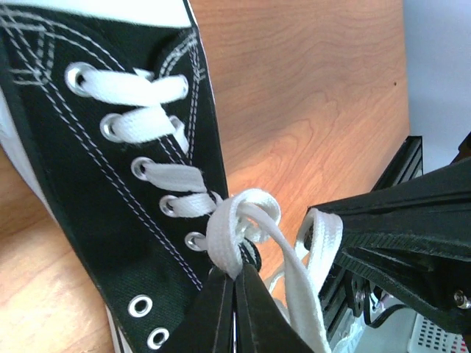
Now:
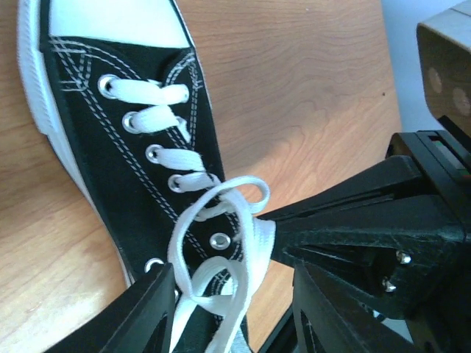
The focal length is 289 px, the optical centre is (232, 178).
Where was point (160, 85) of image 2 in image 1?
[152, 78]
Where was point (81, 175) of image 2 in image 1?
[44, 195]
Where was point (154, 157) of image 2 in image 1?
[142, 172]
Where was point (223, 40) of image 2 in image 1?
[230, 16]
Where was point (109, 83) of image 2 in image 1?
[81, 75]
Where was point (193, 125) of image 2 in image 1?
[193, 126]
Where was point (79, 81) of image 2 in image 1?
[38, 72]
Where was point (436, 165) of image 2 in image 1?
out of view
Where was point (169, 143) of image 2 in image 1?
[162, 157]
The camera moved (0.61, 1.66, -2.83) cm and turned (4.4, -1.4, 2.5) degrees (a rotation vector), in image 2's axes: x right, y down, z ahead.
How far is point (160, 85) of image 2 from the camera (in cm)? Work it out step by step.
In image 1: (152, 78)
Lens distortion: small
With the camera's turn undone = (152, 78) rotated by (-4.4, 1.4, -2.5) degrees = (158, 106)
Parallax in y = 106 - 85 = 21 px
Pixels from centre = 106 - 178 = -72 px
Depth = (focal length * move down - pixels from centre * move ahead) / parallax = (289 * 1.66 - (-72) * (-2.83)) / 21 = (479.74 - 203.76) / 21 = 275.98 / 21 = 13.1 cm
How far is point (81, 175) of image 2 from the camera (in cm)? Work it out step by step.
In image 1: (44, 195)
Lens distortion: small
With the camera's turn undone = (44, 195) rotated by (-4.4, 1.4, -2.5) degrees = (54, 225)
Parallax in y = 225 - 175 = 50 px
Pixels from centre = 225 - 178 = 47 px
Depth = (focal length * move down - pixels from centre * move ahead) / parallax = (289 * 1.66 - 47 * (-2.83)) / 50 = (479.74 - (-133.01)) / 50 = 612.75 / 50 = 12.3 cm
